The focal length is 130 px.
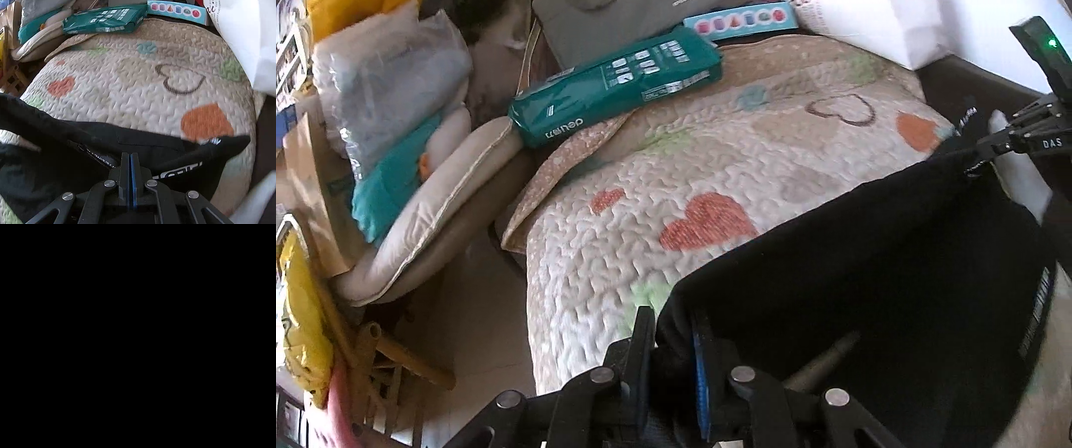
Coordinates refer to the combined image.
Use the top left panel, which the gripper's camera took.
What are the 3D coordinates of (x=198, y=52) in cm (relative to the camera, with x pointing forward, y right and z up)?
(31.8, 16.9, 16.7)

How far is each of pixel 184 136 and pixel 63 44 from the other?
520mm

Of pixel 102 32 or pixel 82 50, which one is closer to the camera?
pixel 102 32

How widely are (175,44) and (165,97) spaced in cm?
18.4

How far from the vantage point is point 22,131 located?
0.16 m

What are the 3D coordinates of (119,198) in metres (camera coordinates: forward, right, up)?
(0.063, -0.009, -0.049)

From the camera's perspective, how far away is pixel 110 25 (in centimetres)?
33.8

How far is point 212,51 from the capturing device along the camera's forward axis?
0.988 feet

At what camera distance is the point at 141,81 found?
29.6 cm

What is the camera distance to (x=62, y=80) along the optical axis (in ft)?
1.08

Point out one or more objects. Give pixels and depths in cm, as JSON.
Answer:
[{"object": "blanket", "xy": [129, 69], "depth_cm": 32.1}]

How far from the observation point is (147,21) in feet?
1.16

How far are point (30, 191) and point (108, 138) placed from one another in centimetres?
20.6

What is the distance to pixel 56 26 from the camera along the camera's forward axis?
1.309 feet

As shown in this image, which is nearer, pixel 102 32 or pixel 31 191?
pixel 31 191

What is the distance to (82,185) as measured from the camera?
0.587ft

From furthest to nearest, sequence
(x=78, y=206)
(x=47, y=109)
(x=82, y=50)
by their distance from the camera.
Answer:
(x=82, y=50) → (x=47, y=109) → (x=78, y=206)

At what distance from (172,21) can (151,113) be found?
1.034ft
